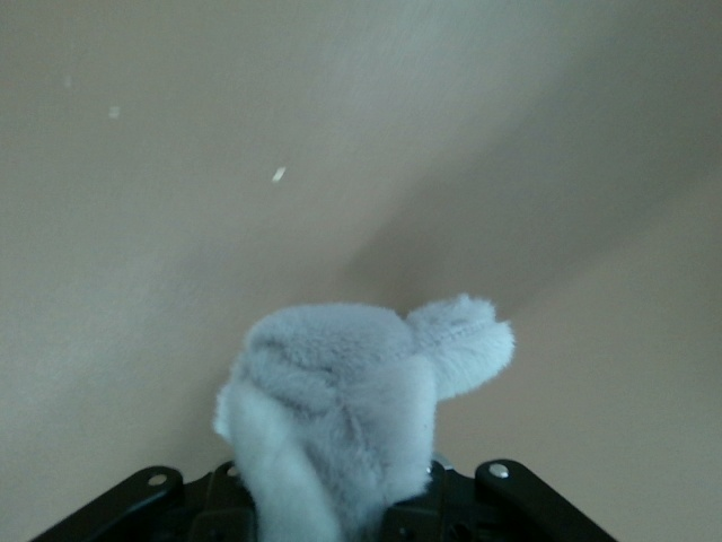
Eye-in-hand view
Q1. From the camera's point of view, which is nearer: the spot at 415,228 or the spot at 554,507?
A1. the spot at 554,507

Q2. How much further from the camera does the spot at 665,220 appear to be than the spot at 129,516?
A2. 138 millimetres

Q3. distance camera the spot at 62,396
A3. 241 millimetres

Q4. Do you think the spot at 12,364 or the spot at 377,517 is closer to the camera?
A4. the spot at 377,517

